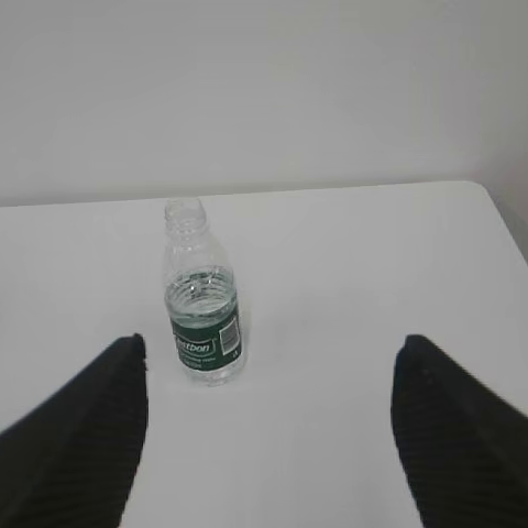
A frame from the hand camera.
The green label located at (x=210, y=347) lies to the gripper's left.
Relative to the jaws, the side-to-side position of the small bottle located at (x=198, y=275) is 4.7 centimeters left.
Along the gripper's pointing direction, the small bottle located at (x=198, y=275) lies ahead of the fingertips by 27.3 centimeters.
